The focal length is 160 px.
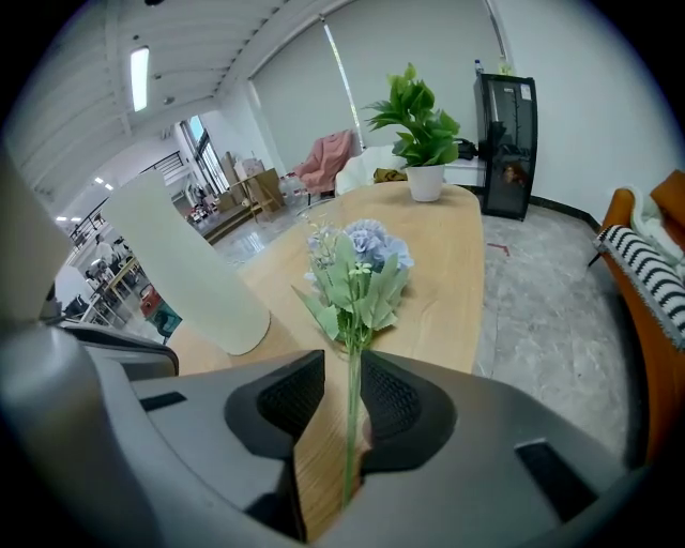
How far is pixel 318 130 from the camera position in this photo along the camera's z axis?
6.322 ft

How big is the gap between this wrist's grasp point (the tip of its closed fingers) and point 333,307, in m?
0.050

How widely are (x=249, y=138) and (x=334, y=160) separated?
92.03 inches

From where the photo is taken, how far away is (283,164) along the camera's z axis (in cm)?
273.0

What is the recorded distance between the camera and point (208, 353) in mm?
211

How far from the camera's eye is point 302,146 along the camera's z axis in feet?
7.372

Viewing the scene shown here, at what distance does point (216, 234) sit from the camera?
265.7 centimetres

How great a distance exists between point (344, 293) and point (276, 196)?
300.4cm

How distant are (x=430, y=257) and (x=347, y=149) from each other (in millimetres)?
2027

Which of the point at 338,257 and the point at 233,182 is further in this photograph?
the point at 233,182

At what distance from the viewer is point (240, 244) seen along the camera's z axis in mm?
2003

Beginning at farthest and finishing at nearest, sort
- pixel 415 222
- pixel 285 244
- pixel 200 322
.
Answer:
1. pixel 285 244
2. pixel 415 222
3. pixel 200 322

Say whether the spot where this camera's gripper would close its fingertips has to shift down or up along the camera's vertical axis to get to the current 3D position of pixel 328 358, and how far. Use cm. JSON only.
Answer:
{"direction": "down", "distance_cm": 4.3}

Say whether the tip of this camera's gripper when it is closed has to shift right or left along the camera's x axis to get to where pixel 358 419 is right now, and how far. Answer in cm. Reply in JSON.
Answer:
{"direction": "right", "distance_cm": 2.3}

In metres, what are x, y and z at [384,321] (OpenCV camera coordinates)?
(0.046, 0.050, 0.159)

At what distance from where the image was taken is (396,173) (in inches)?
51.83

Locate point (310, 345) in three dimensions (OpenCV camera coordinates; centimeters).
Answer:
(-3.6, 8.8, 18.6)

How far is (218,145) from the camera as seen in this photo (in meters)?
2.924

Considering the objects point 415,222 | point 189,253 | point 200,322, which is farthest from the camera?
point 415,222

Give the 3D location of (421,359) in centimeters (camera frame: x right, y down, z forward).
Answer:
(8.1, 8.6, 14.1)

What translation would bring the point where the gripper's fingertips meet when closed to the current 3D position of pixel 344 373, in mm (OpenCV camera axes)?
(11, 51, 46)

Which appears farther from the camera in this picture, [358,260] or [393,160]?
[393,160]

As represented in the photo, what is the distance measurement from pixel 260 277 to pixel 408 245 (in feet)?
1.007

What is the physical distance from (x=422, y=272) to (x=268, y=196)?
2.913 m

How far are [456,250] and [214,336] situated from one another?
0.376 meters

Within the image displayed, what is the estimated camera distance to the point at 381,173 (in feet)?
4.435

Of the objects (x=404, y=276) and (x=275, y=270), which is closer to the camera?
(x=404, y=276)
